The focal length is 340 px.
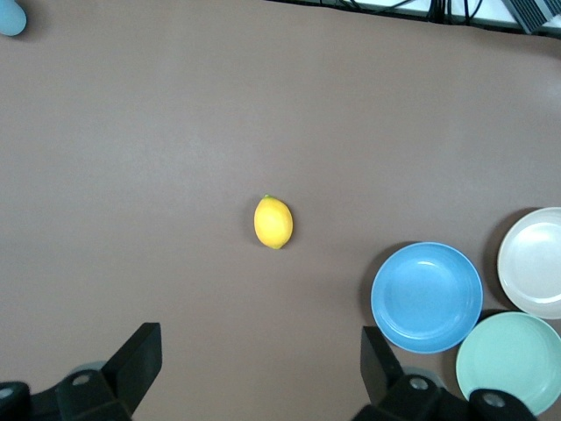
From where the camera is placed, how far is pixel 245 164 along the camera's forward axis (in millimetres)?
609

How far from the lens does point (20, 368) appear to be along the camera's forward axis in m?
0.624

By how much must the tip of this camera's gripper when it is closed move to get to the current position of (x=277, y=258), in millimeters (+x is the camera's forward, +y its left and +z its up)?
(452, 0, -17)

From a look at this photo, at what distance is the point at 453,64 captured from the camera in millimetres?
603

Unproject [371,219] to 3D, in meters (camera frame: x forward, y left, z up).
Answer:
(0.614, -0.159, -0.010)

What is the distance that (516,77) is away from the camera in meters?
0.604

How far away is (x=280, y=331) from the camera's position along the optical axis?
622 mm

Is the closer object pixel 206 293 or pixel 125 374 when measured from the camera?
pixel 125 374

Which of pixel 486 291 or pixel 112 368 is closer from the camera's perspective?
pixel 112 368

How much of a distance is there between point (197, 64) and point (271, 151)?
0.203 meters

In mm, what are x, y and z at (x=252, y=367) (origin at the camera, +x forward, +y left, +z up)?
(624, 58, -283)

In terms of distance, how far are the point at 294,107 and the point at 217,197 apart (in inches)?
8.32

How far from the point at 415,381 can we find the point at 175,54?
64.4 centimetres

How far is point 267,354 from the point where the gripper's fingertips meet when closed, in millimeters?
499

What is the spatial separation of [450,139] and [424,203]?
123mm

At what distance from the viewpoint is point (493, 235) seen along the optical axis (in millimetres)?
613

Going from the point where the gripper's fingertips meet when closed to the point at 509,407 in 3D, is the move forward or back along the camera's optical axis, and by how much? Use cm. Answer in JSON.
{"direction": "back", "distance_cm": 7.1}

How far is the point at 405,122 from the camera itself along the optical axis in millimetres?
607

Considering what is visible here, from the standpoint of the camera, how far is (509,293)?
59.4cm

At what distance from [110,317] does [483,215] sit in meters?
0.707

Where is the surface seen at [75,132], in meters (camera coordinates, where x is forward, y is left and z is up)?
(0.608, 0.374, 0.148)

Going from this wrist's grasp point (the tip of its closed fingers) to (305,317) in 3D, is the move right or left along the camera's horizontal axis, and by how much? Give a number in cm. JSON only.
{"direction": "right", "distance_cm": 5.1}

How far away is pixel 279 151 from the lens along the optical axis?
0.608 m

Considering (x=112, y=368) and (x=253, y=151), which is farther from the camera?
(x=253, y=151)

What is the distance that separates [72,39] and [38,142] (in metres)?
0.195
